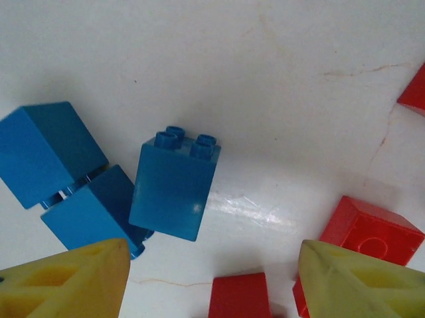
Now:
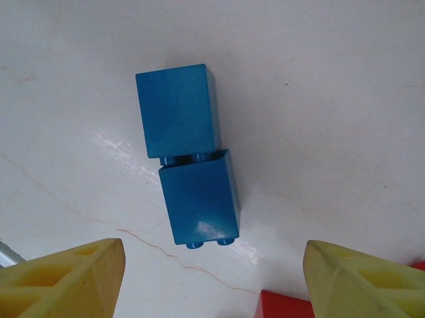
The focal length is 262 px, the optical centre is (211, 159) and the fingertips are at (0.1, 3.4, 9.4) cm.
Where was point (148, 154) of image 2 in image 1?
[24, 206]
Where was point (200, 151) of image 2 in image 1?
[66, 184]
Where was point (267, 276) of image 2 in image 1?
[216, 264]
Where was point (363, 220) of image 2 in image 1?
[272, 179]
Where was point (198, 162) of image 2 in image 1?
[72, 194]
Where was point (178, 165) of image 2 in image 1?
[53, 205]
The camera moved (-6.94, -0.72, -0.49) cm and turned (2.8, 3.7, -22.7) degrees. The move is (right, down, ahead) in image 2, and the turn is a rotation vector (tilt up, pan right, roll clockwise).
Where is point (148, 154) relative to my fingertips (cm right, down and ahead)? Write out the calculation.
Same point in image 1: (24, 206)
Lens distortion: small
With the camera's turn undone = (24, 206) rotated by (-2.8, -3.7, 22.7) degrees = (-10, 138)
Shift in x = -10 - 148 = -158 px
Pixels from centre = -10 - 211 = -221 px
Depth = (focal length * move right - pixels from centre * move ahead) / shift = (262 * (-6.94) - (-221) * (-0.49)) / (-158) = (-1818.28 - 108.29) / (-158) = -1926.57 / (-158) = 12.2 cm
Right of the camera = (x - centre x) * depth / focal length = (148 - 211) * 12.2 / 262 = -2.9 cm
Down from the camera = (y - centre y) * depth / focal length = (154 - 159) * 12.2 / 262 = -0.2 cm
Offset = (right, down, depth) - fingertips = (-2.9, -0.2, 12.2) - (0.1, 3.4, 9.4) = (-3.0, -3.6, 2.8) cm
Would closing now pinch that exact spot? no
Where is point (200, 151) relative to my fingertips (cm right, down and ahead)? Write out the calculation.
Same point in image 1: (66, 184)
Lens distortion: small
With the camera's turn undone = (66, 184) rotated by (-2.8, -3.7, 22.7) degrees = (42, 134)
Shift in x = 42 - 200 = -158 px
Pixels from centre = 42 - 211 = -169 px
Depth = (focal length * move right - pixels from centre * move ahead) / shift = (262 * (-6.94) - (-169) * (-0.49)) / (-158) = (-1818.28 - 82.81) / (-158) = -1901.09 / (-158) = 12.0 cm
Right of the camera = (x - centre x) * depth / focal length = (200 - 211) * 12.0 / 262 = -0.5 cm
Down from the camera = (y - centre y) * depth / focal length = (151 - 159) * 12.0 / 262 = -0.4 cm
Offset = (right, down, depth) - fingertips = (-0.5, -0.4, 12.0) - (0.1, 3.4, 9.4) = (-0.6, -3.8, 2.6) cm
Would closing now pinch that exact spot? no
